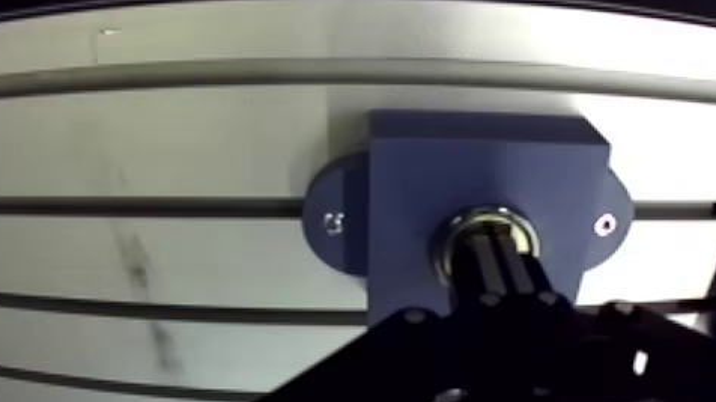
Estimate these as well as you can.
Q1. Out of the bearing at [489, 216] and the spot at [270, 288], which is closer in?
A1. the bearing at [489, 216]

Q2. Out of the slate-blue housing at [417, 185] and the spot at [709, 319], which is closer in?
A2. the slate-blue housing at [417, 185]

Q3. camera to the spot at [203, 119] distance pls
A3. It's roughly 18.9 cm from the lens.

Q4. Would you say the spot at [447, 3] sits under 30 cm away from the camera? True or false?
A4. True.

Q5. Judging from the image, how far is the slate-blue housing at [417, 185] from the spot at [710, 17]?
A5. ~12.3 cm

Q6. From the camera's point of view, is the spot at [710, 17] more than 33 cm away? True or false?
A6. False.

